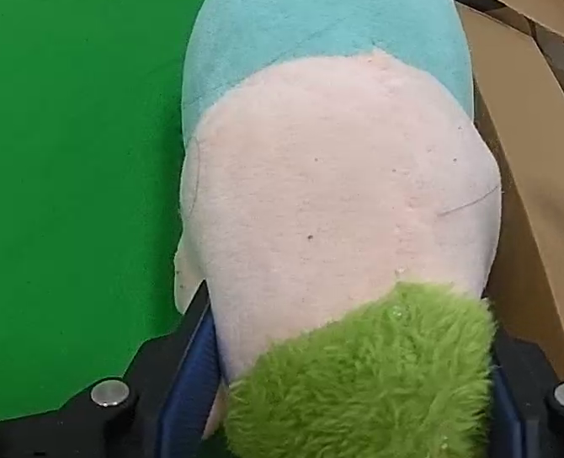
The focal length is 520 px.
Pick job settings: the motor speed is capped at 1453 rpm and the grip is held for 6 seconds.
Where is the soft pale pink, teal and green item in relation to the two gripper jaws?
between the jaws
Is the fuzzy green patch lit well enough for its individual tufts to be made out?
Yes, the lighting is bright enough to make out its tufts.
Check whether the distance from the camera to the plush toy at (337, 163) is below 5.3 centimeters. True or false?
false
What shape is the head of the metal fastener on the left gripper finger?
round
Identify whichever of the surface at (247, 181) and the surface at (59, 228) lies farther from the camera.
the surface at (59, 228)
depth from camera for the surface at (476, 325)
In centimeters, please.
approx. 9.0 centimeters
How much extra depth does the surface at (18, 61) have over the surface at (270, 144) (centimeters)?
approx. 10.9 centimeters
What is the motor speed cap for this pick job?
1453 rpm
